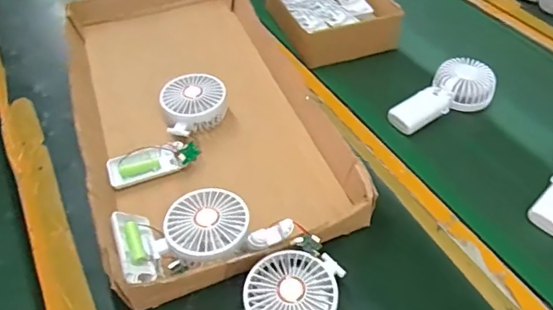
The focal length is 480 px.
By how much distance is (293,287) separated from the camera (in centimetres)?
45.3

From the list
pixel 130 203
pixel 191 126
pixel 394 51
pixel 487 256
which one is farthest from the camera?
pixel 394 51

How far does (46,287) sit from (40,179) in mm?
166

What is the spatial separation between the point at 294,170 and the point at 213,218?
140 mm

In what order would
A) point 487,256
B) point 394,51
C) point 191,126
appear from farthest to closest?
point 394,51 > point 191,126 > point 487,256

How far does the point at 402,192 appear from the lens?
0.57 m

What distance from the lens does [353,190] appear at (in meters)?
0.56

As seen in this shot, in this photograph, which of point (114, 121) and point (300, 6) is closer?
point (114, 121)

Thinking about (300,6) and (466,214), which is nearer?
(466,214)

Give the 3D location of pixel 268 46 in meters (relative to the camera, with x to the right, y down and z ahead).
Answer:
(-0.012, -0.178, 0.771)

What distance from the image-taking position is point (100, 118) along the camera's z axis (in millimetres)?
666

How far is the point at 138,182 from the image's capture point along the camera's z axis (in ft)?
1.96

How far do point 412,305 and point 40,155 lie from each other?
1.643 feet

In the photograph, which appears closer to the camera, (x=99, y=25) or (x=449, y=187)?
(x=449, y=187)

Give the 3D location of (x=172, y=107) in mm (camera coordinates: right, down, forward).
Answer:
(-137, -63, 636)

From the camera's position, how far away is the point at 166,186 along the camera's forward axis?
592 millimetres

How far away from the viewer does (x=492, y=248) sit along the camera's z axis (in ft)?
1.79

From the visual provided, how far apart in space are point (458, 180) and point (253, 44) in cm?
38.5

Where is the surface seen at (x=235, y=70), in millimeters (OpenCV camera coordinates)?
(-64, -131, 731)

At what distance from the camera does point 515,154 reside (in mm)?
637

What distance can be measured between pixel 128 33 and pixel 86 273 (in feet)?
1.42

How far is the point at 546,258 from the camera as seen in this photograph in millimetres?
534

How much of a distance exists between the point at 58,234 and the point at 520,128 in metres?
0.63
